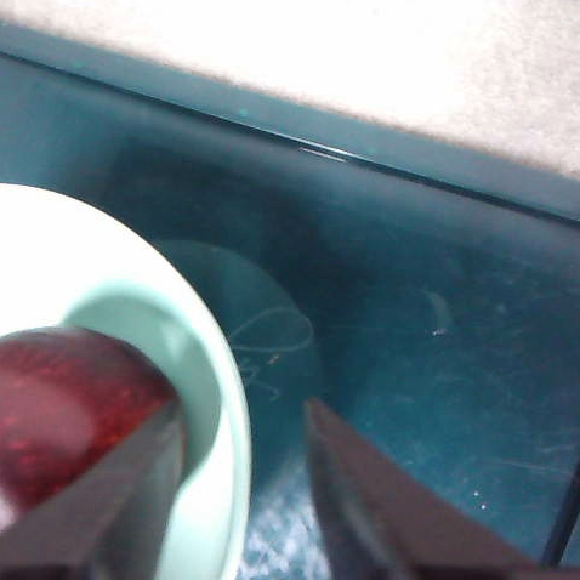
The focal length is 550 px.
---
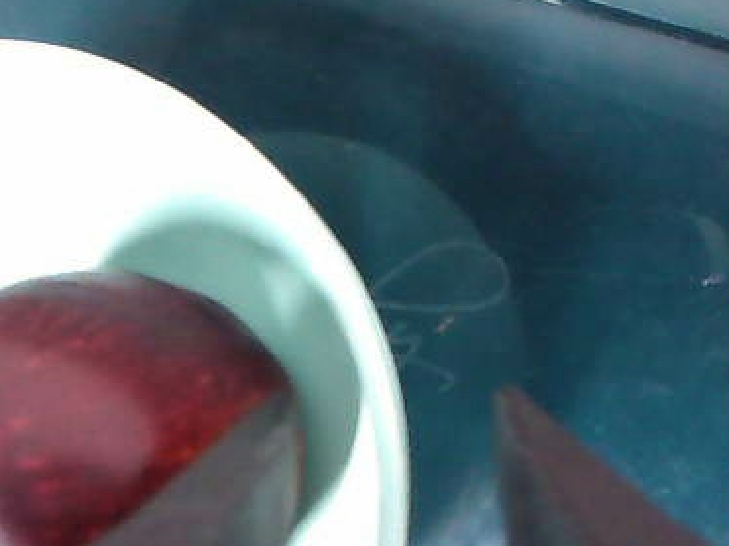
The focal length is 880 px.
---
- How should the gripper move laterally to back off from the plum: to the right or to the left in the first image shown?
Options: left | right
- right
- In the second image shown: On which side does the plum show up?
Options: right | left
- left
